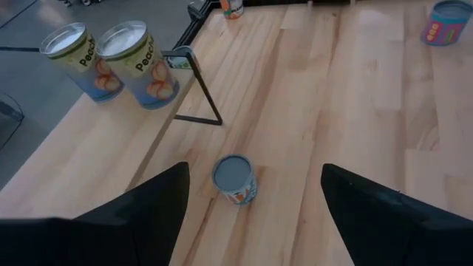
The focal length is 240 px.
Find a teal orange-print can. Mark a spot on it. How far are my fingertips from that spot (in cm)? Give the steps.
Where the fingertips would meet: pixel (260, 177), depth: about 11.0 cm
Teal orange-print can: pixel (233, 179), depth: about 35.9 cm
Ahead = object depth - fingertip depth = 35.9 - 11.0 = 24.9 cm
Right of the fingertips: about -1.6 cm
Down from the fingertips: about 4.8 cm
Straight-line distance = sqrt(ahead^2 + right^2 + down^2) = sqrt(24.9^2 + (-1.6)^2 + 4.8^2) = 25.4 cm
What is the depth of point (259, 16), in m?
0.682
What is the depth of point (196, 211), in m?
0.398
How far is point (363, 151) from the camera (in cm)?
39.0
